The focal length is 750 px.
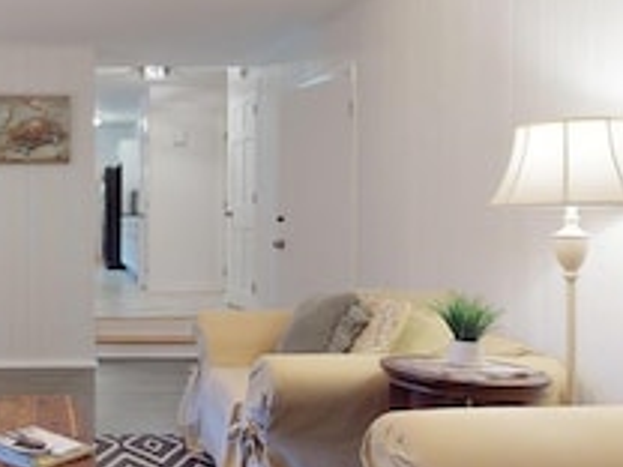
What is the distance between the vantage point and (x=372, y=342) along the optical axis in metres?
3.11

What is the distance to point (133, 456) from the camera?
11.5ft

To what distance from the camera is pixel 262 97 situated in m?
6.52

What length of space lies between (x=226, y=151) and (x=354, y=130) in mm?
3954

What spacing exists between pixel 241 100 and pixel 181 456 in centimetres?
463

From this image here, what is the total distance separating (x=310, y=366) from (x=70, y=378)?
9.20 ft

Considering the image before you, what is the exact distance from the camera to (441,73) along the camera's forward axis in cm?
374

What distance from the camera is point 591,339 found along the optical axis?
114 inches

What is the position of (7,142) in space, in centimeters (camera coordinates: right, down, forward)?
(-216, -66, 508)

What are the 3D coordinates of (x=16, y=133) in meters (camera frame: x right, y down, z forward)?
(-2.09, -0.73, 5.09)

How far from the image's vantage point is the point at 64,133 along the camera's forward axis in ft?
17.1

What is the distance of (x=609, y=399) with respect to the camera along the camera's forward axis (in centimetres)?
280

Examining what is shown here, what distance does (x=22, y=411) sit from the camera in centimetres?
263

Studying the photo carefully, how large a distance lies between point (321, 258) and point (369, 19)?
152 centimetres

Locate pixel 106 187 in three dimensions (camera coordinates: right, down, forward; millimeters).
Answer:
(-3203, -728, 11548)

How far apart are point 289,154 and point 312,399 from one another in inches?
127

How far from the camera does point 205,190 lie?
8479mm
